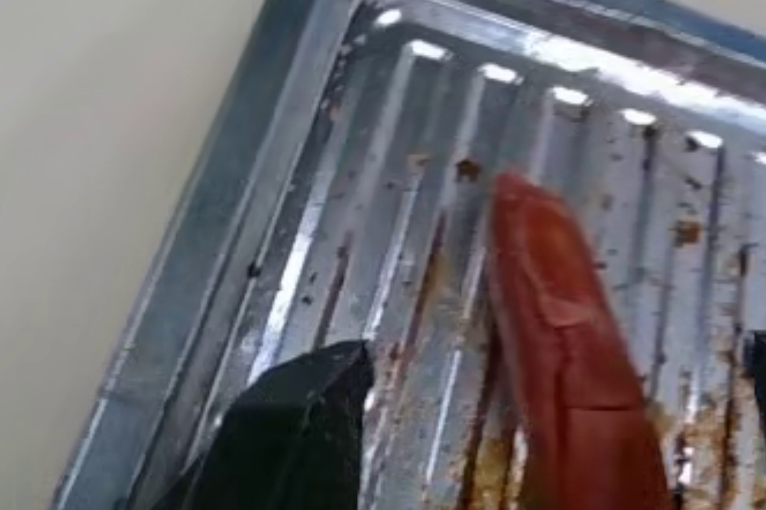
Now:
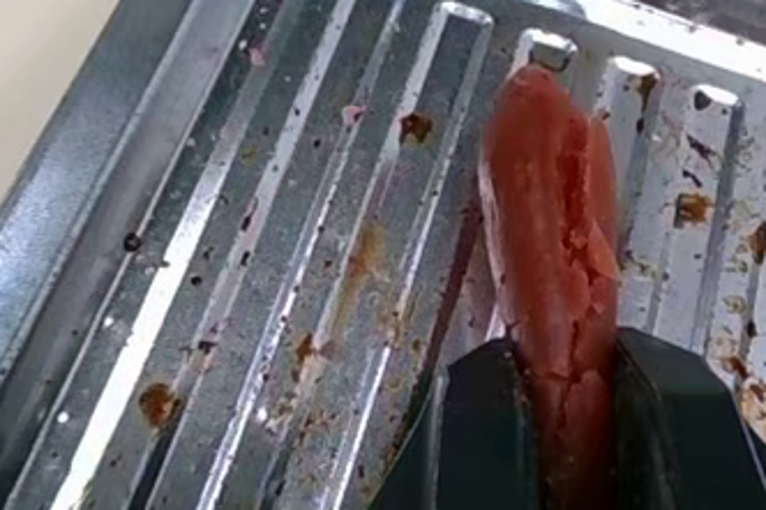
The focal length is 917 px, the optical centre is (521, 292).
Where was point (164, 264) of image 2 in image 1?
[280, 287]
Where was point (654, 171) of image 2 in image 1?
[658, 203]
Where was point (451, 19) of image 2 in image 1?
[489, 80]
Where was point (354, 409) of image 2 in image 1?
[436, 400]
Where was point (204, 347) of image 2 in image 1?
[316, 354]
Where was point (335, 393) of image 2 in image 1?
[421, 388]
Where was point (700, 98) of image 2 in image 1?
[691, 142]
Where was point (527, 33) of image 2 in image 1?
[551, 91]
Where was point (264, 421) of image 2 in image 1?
[367, 412]
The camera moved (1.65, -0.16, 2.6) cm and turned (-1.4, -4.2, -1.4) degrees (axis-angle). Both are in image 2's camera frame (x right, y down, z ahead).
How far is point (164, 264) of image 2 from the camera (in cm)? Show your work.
Same point in image 1: (280, 287)
Lens distortion: small
Without the rotation = (280, 287) rotated by (1.4, 4.2, 1.4) degrees = (351, 260)
Disparity in x = 351 - 164 = 187 px
Pixels from centre = 351 - 521 = -170 px
Depth = (focal length * move right - pixels from centre * move ahead) / disparity = (917 * 1.65 - (-170) * 2.6) / 187 = (1513.05 - (-442)) / 187 = 1955.05 / 187 = 10.5 cm
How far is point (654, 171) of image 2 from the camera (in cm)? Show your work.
Same point in image 1: (658, 203)
Lens distortion: small
Without the rotation = (658, 203) rotated by (1.4, 4.2, 1.4) degrees = (731, 183)
Disparity in x = 731 - 654 = 77 px
Pixels from centre = 731 - 521 = 210 px
Depth = (focal length * move right - pixels from centre * move ahead) / disparity = (917 * 1.65 - 210 * 2.6) / 77 = (1513.05 - 546) / 77 = 967.05 / 77 = 12.6 cm
